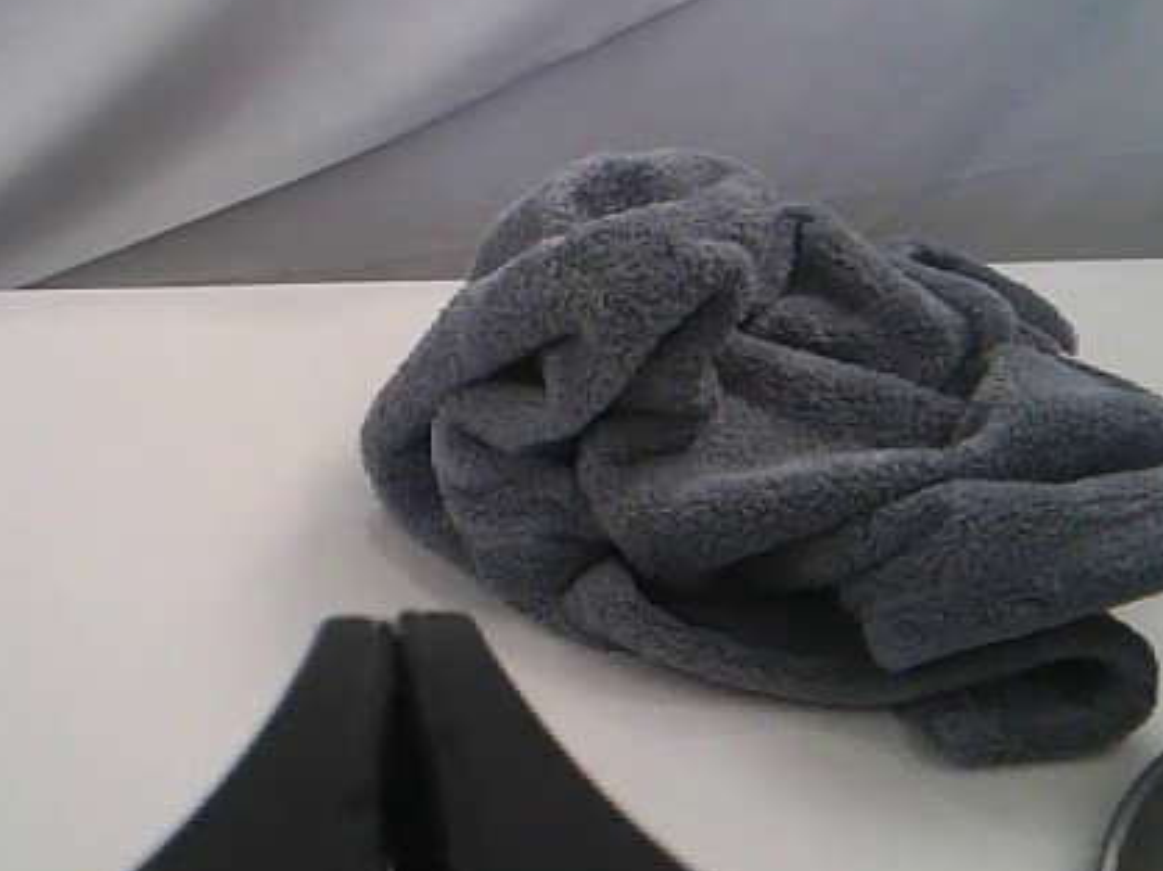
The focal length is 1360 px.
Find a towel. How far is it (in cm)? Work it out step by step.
Location: (808, 438)
Opposite edges: (441, 314), (1142, 599)
Span in the image = sqrt((1142 - 441)^2 + (599 - 314)^2) = 757 px
Real span ≈ 22.0 cm
Distance from the camera = focal length * real span / span in the image = 1360 * 22.0 / 757 = 39.5 cm
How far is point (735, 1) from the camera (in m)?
1.076
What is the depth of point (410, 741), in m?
0.095
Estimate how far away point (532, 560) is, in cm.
43.9
